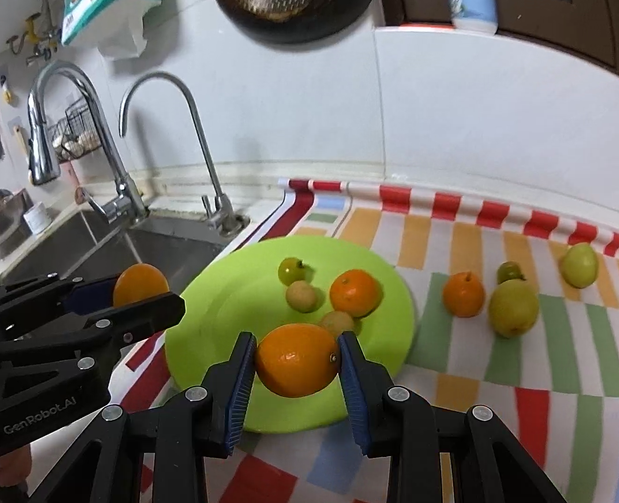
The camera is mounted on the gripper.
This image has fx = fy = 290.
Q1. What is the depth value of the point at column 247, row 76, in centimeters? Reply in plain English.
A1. Relative to the camera, the point at column 247, row 76 sits at a depth of 36.4 cm.

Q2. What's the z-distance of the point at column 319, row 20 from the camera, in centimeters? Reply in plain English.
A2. The point at column 319, row 20 is at a depth of 25.7 cm.

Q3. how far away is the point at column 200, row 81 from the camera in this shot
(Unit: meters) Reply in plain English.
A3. The distance between the lens and the point at column 200, row 81 is 0.395 m.

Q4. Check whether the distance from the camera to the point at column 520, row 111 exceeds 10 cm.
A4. Yes

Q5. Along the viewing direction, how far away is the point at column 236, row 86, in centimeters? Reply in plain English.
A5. Seen from the camera, the point at column 236, row 86 lies at a depth of 38.1 cm.

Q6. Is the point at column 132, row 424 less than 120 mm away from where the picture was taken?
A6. Yes

